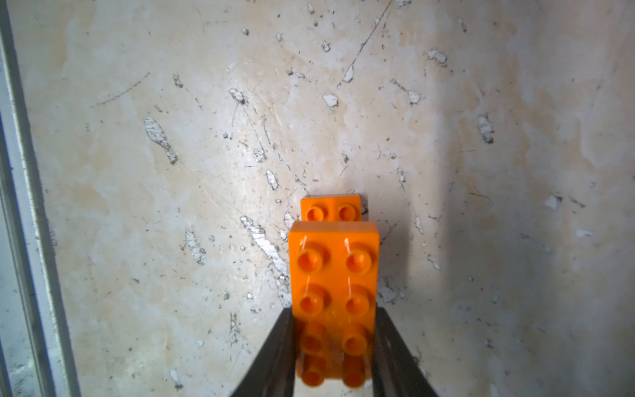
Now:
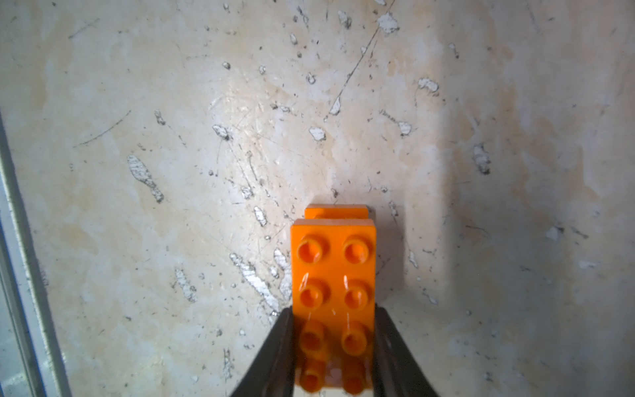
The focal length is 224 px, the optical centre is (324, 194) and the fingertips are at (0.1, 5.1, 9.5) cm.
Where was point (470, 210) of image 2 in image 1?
[474, 178]
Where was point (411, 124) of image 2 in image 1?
[420, 93]
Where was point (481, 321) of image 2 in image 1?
[483, 287]
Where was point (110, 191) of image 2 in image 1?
[125, 151]
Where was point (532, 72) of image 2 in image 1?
[534, 47]
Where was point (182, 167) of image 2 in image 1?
[197, 129]
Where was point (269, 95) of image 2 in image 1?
[285, 61]
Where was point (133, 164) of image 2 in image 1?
[149, 126]
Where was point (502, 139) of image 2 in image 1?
[506, 110]
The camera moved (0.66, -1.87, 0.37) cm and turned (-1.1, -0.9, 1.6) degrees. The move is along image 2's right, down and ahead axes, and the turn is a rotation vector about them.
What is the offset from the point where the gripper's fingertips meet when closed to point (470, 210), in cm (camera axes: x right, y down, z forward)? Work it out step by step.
Same point in image 1: (474, 178)
Lens distortion: small
With the camera's turn undone = (474, 178) rotated by (1.1, 0.9, -1.6) degrees = (479, 169)
Shift in y = 169 − 210 = -41 px
Pixels from centre = 169 − 194 = -25 px
Depth = (focal length × move down − pixels from centre × move ahead) / shift = (224 × (-1.87) − (-25) × 0.37) / (-41) = (-418.88 − (-9.25)) / (-41) = -409.63 / (-41) = 10.0 cm
Right of the camera = (x − centre x) × depth / focal length = (470 − 324) × 10.0 / 224 = 6.5 cm
Down from the camera = (y − centre y) × depth / focal length = (210 − 194) × 10.0 / 224 = 0.7 cm
Offset = (right, down, depth) − fingertips = (6.5, 0.7, 10.0) − (0.1, 5.1, 9.5) = (6.4, -4.4, 0.5) cm
Between the fingers? no
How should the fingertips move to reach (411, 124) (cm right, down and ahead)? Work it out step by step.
Same point in image 1: (420, 93)
Lens distortion: small
With the camera's turn undone = (420, 93) rotated by (1.1, 0.9, -1.6) degrees = (422, 84)
Shift in y = 84 − 124 = -40 px
Pixels from centre = 84 − 194 = -110 px
Depth = (focal length × move down − pixels from centre × move ahead) / shift = (224 × (-1.87) − (-110) × 0.37) / (-40) = (-418.88 − (-40.7)) / (-40) = -378.18 / (-40) = 9.5 cm
Right of the camera ≈ 3.6 cm
Down from the camera ≈ -2.7 cm
Offset = (right, down, depth) − fingertips = (3.6, -2.7, 9.5) − (0.1, 5.1, 9.5) = (3.5, -7.8, 0.0) cm
Between the fingers? no
